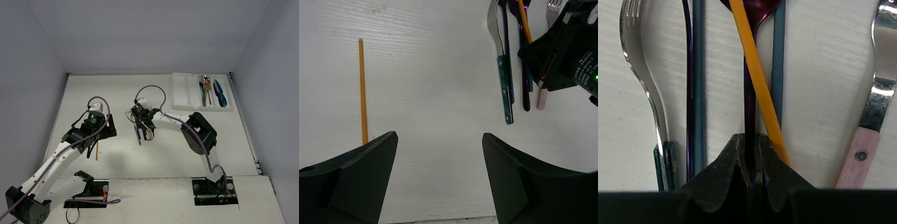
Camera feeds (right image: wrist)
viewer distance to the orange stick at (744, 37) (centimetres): 12.8
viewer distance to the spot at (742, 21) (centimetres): 12.6
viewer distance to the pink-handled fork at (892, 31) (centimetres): 13.3
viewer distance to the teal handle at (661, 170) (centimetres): 15.7
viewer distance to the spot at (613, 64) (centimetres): 14.8
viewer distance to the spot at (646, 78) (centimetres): 14.5
